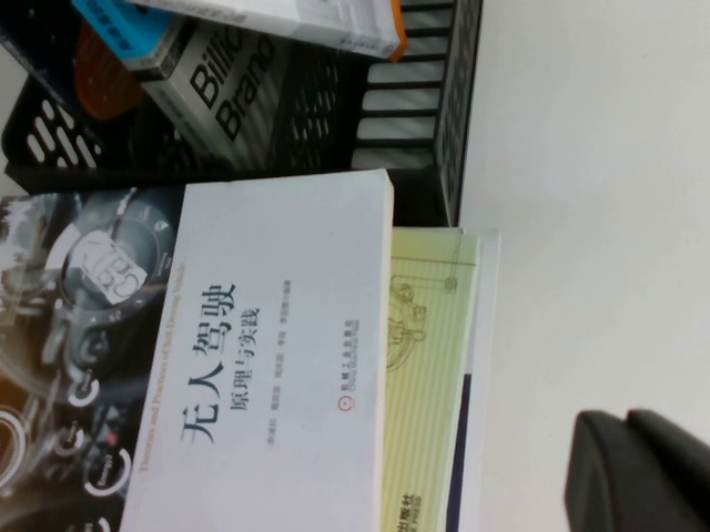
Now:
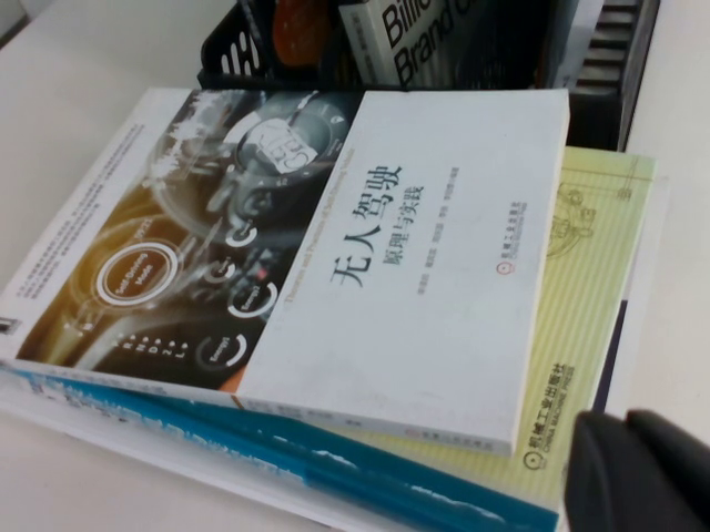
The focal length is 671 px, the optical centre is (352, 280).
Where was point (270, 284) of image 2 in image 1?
[121, 450]
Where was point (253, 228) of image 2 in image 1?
[94, 381]
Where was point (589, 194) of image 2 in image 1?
[419, 287]
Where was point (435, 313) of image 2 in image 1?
[286, 465]
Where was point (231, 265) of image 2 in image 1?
[79, 431]
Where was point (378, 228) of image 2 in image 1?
[221, 366]
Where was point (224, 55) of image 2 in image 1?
[30, 135]
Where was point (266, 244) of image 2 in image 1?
[111, 399]
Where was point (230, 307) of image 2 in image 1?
[86, 485]
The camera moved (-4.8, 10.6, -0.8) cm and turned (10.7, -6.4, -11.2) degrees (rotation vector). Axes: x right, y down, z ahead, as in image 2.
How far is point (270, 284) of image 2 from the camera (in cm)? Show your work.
In image 1: (121, 450)
Lens distortion: small
Without the rotation = (121, 450) rotated by (-10.7, 6.4, 11.2) degrees = (149, 539)
Shift in y = 539 - 284 = 255 px
Pixels from centre = 539 - 280 = 259 px
Depth = (focal length × move down - pixels from centre × move ahead) / shift = (671 × 10.6 - 259 × (-0.8)) / 255 = (7112.6 - (-207.2)) / 255 = 7319.8 / 255 = 28.7 cm
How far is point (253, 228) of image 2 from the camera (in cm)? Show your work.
In image 1: (94, 381)
Lens distortion: small
Without the rotation = (94, 381) rotated by (-10.7, 6.4, 11.2) degrees = (142, 461)
Shift in y = 461 - 228 = 233 px
Pixels from centre = 461 - 280 = 181 px
Depth = (focal length × move down - pixels from centre × move ahead) / shift = (671 × 10.6 - 181 × (-0.8)) / 233 = (7112.6 - (-144.8)) / 233 = 7257.4 / 233 = 31.1 cm
